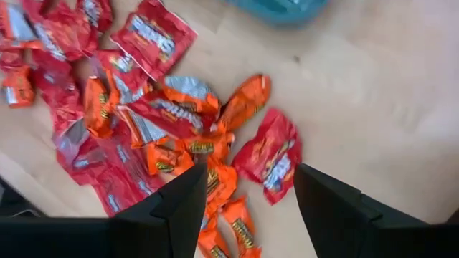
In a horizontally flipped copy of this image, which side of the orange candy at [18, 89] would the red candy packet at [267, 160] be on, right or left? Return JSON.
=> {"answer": "left"}
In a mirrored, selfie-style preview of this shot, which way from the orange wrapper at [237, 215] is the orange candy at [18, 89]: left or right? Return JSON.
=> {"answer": "right"}
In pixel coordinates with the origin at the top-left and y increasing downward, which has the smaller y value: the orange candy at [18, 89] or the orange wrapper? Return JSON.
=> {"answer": "the orange candy"}
